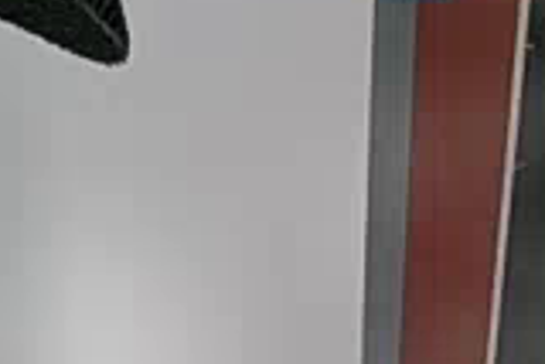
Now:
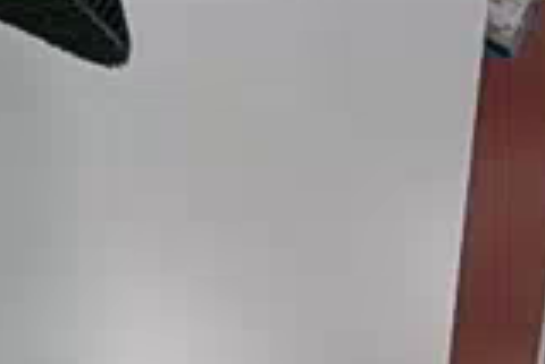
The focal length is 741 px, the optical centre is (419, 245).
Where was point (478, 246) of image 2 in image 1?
[424, 191]
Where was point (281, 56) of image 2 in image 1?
out of view
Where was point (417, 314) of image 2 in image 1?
[320, 234]
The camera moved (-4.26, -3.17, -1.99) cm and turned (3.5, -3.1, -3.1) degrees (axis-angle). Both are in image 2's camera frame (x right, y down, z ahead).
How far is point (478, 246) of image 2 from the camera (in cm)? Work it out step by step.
In image 1: (424, 191)
Lens distortion: small
With the camera's turn undone = (424, 191) rotated by (-3.5, 3.1, 3.1) degrees = (466, 238)
Disparity in x = 466 - 478 = -12 px
Pixels from centre = 466 - 419 = 47 px
Depth = (focal length · move right - pixels from centre · move ahead) / disparity = (741 · (-4.26) - 47 · (-1.99)) / (-12) = (-3156.66 - (-93.53)) / (-12) = -3063.13 / (-12) = 255.3 cm
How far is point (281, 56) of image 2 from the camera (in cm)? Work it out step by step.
In image 1: out of view, so can't triangulate
Estimated depth ≈ 39.6 cm
